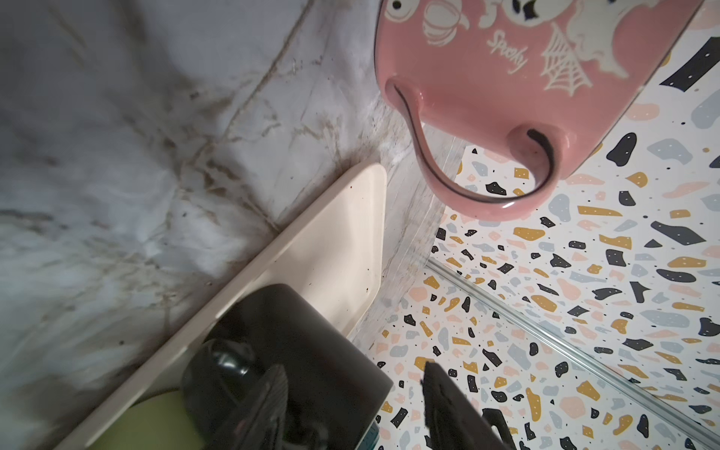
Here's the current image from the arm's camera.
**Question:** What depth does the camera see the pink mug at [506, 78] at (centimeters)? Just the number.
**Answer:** 10.8

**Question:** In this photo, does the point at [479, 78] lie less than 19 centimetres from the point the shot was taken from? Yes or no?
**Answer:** Yes.

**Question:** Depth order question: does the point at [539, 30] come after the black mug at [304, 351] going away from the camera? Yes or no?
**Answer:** No.

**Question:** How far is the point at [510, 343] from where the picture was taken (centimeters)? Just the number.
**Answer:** 79.8

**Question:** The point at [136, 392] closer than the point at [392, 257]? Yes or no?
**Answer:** Yes.

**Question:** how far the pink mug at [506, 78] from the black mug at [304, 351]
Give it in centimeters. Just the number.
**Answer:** 15.3

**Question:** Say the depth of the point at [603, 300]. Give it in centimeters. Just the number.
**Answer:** 56.5

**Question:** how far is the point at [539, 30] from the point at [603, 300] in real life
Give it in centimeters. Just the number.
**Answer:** 70.6

